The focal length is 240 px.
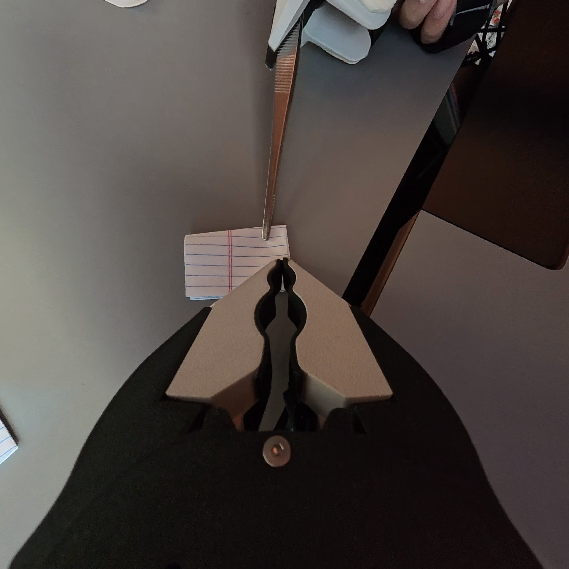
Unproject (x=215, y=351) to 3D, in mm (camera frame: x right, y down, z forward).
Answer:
(-22, 22, 78)

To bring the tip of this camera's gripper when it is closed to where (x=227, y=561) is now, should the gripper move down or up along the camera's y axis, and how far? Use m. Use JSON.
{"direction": "down", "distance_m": 0.058}

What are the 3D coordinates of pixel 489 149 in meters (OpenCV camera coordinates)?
(0.149, -0.098, 0.174)

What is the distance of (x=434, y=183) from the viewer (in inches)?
6.62

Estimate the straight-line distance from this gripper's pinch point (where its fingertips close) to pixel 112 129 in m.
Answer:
0.166

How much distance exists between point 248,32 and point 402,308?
0.831ft

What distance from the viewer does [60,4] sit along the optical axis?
0.206m

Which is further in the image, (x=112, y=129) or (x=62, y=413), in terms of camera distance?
(x=112, y=129)

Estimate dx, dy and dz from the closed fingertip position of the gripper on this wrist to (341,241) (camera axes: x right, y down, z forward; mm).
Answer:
(39, -15, 7)

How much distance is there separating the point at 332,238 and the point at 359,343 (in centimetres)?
9.5

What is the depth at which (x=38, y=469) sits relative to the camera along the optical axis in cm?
13.0

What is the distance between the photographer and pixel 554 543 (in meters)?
0.122

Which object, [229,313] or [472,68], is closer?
[229,313]

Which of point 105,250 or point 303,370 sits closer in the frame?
point 303,370

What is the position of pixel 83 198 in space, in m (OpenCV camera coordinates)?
(-0.140, -0.060, 0.166)

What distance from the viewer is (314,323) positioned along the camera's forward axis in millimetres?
88

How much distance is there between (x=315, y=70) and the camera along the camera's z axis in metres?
0.191

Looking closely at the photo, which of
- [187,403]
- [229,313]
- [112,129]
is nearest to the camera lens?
[187,403]

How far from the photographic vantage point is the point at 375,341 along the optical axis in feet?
0.264

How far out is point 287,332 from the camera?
0.147 m

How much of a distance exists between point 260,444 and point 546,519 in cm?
18.2

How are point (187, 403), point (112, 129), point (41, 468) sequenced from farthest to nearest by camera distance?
point (112, 129), point (41, 468), point (187, 403)

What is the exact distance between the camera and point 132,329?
0.147 metres

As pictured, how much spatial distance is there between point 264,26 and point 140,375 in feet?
0.914

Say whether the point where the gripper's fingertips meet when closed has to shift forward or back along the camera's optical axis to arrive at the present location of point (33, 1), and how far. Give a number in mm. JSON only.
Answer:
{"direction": "forward", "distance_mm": 54}

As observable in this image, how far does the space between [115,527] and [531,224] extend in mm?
244

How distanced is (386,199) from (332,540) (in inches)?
6.87
